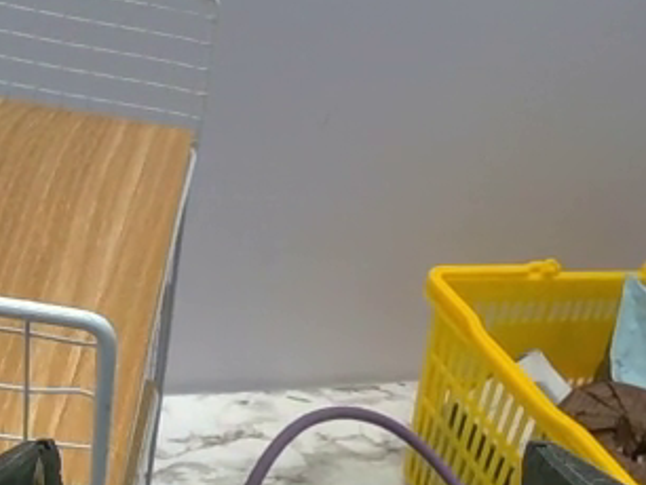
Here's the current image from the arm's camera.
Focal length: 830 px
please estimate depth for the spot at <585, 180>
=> Estimated at 38.7 inches.
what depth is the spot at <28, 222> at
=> Roughly 12.5 inches from the viewpoint.
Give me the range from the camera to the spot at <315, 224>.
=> Its depth is about 34.7 inches.
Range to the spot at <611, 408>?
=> Its depth is about 24.8 inches.
